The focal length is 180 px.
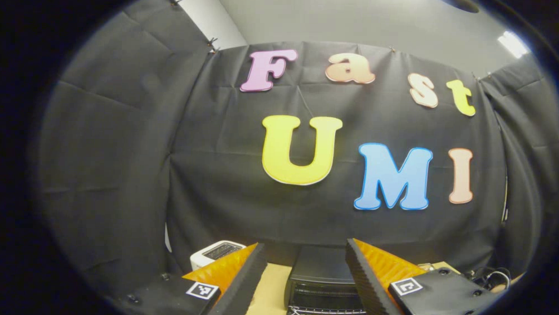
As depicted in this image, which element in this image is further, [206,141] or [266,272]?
[206,141]

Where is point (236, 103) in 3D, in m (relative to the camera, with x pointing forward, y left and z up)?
(0.883, 0.229, 0.318)

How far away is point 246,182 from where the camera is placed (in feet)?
2.472

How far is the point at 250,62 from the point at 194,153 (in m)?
0.694

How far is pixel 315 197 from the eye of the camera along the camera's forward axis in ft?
2.222

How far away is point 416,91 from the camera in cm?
67.8

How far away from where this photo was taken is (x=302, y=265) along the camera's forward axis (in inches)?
17.09

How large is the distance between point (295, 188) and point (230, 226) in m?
0.380

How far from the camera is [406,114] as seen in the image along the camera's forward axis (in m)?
0.670

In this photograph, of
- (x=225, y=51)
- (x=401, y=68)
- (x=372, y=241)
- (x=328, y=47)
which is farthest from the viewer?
(x=225, y=51)

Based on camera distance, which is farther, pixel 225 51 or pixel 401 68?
pixel 225 51

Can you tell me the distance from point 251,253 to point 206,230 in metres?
0.844

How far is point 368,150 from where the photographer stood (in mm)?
676

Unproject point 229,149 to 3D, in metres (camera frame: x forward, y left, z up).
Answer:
(0.808, 0.233, 0.045)

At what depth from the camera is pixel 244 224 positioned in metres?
0.742

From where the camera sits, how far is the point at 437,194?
1.778 feet

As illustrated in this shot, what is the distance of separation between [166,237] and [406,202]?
4.449 ft

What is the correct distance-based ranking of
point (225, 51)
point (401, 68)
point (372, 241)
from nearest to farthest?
1. point (372, 241)
2. point (401, 68)
3. point (225, 51)

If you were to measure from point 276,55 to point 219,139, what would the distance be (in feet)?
2.159

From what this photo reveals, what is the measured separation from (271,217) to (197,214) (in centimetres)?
41.4

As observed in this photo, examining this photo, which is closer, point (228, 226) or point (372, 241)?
point (372, 241)

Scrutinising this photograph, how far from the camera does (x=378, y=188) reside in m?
0.633

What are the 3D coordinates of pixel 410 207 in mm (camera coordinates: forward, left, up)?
(571, -545, -235)
